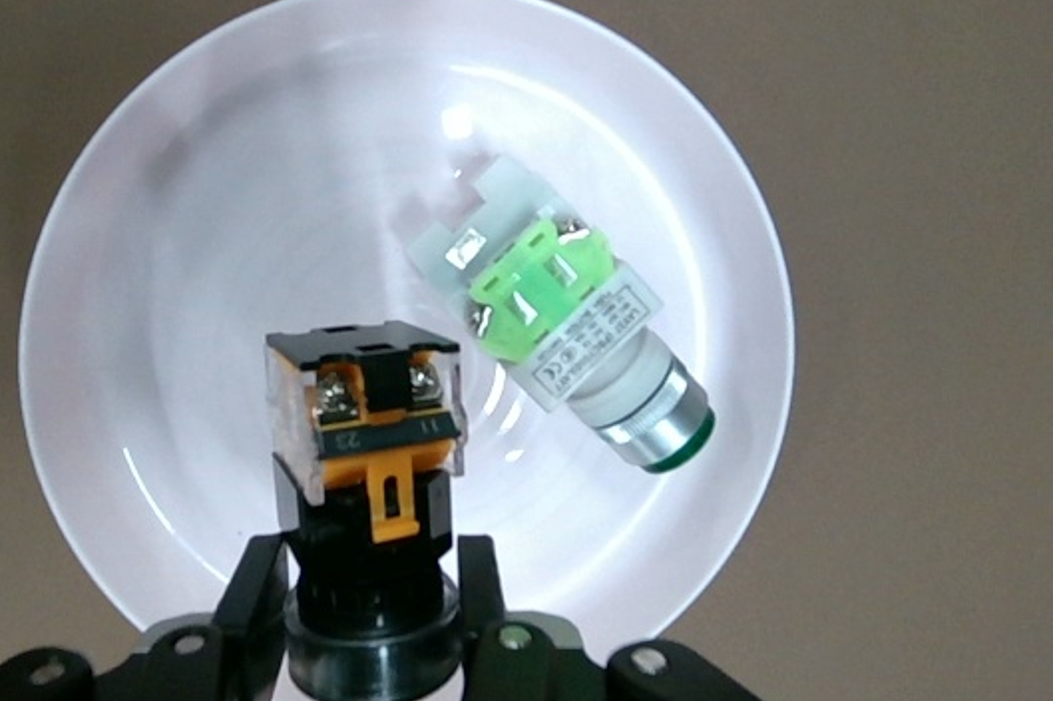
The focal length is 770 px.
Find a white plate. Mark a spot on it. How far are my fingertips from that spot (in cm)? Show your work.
Where the fingertips would meet: pixel (369, 576), depth ≈ 16.4 cm
White plate: pixel (249, 194), depth ≈ 18.7 cm
Forward = object depth - fingertip depth = 18.7 - 16.4 = 2.3 cm
Right of the fingertips ≈ -3.1 cm
Down from the fingertips ≈ -8.4 cm
Straight-line distance = √(forward² + right² + down²) = √(2.3² + (-3.1)² + (-8.4)²) = 9.2 cm
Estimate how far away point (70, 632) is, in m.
0.21
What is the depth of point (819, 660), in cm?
22.8
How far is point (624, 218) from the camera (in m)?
0.19
